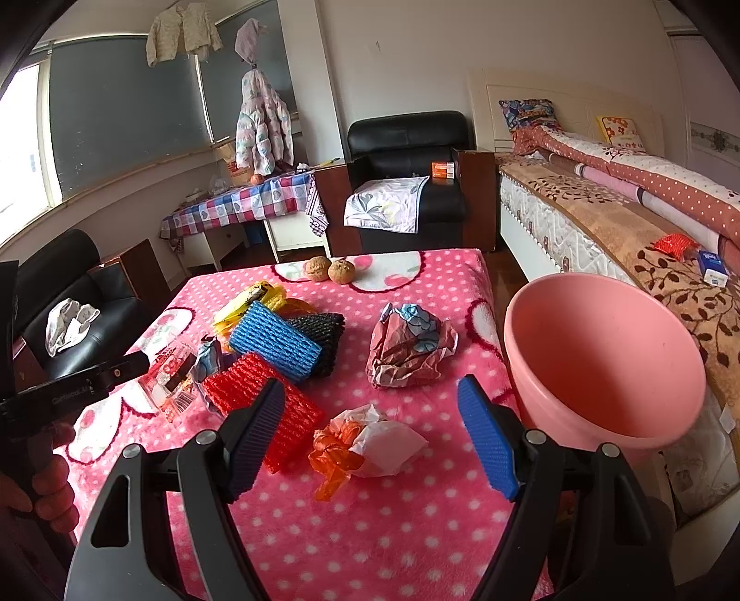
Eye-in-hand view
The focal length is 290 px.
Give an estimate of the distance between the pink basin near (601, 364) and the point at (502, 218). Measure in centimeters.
117.5 centimeters
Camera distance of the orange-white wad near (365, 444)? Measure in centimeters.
14.6 centimeters
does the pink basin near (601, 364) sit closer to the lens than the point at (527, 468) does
No
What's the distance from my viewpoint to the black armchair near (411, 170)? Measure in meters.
1.620 meters
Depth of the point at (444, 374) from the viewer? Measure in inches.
9.2 inches
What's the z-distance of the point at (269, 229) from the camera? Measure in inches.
64.6 inches
